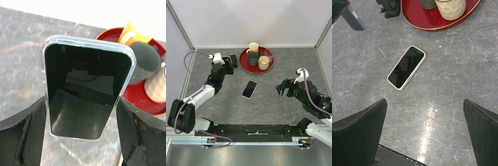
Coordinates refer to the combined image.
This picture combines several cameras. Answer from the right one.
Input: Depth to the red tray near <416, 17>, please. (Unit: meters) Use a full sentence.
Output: The range from the camera to the red tray near <416, 17> is 0.497 meters.
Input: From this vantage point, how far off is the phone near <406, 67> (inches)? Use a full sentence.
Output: The camera is separated from the phone near <406, 67> by 17.8 inches.
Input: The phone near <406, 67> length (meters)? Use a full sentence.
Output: The estimate for the length of the phone near <406, 67> is 0.153 meters.
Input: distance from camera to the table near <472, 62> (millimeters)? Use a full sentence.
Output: The z-distance from the camera to the table near <472, 62> is 389 millimeters.
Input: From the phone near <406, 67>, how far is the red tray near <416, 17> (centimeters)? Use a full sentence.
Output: In the real scene, the phone near <406, 67> and the red tray near <416, 17> are separated by 19.9 centimeters, point to point.
